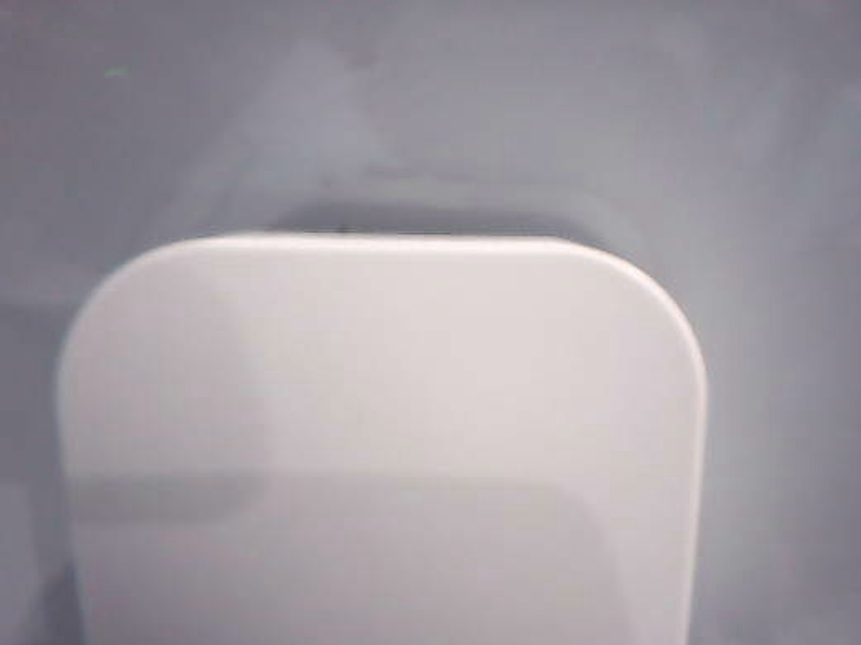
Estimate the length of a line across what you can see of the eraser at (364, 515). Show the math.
Real size ~ 6.5 cm
Edge pixels: (68, 515), (698, 515)
Size in pixels = 698 - 68 = 630 px
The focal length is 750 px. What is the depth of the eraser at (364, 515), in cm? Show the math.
Depth = focal length * real size / size in pixels = 750 * 6.5 / 630 = 7.7 cm
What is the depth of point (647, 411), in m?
0.081
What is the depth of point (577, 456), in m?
0.081
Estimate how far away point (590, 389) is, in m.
0.080
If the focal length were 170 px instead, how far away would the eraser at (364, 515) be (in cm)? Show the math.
Depth = focal length * real size / size in pixels = 170 * 6.5 / 630 = 1.8 cm
